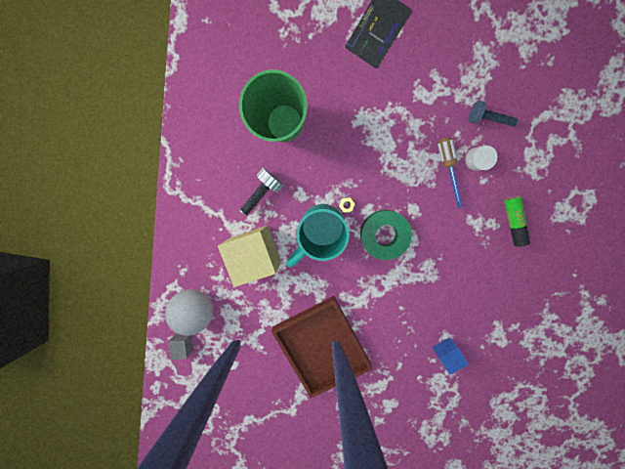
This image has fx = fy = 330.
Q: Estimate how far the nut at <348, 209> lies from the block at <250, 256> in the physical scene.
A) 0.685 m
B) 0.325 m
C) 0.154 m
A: C
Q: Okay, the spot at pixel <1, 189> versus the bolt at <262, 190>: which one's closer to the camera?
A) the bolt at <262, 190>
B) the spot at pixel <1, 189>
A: A
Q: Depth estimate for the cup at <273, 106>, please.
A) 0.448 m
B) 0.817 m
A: A
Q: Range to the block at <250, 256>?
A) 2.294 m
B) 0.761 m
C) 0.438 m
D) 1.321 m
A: C
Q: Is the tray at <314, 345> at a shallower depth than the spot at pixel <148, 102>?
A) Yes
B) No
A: A
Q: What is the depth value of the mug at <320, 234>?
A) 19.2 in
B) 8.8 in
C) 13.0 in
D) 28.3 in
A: A
